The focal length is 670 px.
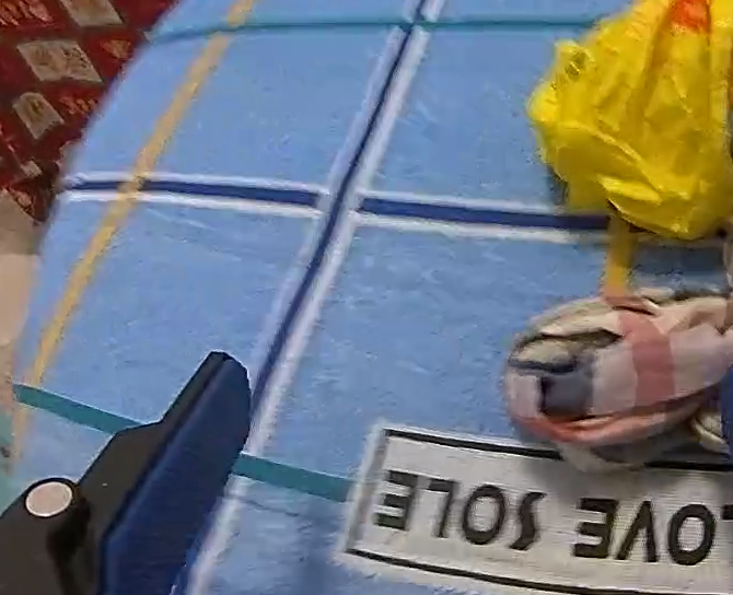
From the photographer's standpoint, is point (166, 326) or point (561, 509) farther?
point (166, 326)

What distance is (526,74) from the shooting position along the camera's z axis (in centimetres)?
19.8

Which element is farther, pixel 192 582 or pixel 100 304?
pixel 100 304

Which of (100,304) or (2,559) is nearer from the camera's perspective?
(2,559)

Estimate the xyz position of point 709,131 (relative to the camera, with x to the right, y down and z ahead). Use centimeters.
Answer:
(7.4, -3.5, 13.0)

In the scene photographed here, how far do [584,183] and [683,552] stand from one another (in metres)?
0.089

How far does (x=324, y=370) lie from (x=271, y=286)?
3.1 centimetres

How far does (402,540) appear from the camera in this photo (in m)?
0.142

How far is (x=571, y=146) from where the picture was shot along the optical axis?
0.149 m

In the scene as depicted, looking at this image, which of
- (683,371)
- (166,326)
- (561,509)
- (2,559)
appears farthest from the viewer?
(166,326)

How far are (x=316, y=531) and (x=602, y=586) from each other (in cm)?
6.3

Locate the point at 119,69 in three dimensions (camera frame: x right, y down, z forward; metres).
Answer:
(-0.333, -0.282, 0.811)

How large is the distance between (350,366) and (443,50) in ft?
0.368

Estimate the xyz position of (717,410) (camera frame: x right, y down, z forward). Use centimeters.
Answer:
(6.7, 2.4, 11.8)

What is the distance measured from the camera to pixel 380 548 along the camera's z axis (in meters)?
0.143

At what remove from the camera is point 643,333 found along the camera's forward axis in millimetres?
120

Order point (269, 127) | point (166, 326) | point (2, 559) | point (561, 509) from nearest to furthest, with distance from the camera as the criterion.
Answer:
point (2, 559)
point (561, 509)
point (166, 326)
point (269, 127)

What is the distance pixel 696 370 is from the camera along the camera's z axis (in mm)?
113

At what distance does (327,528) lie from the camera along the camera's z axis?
0.148 metres

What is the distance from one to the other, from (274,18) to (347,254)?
0.393 feet

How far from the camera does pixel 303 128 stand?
8.35 inches

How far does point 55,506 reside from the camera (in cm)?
7.8

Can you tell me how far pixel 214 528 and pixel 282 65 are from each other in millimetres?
159
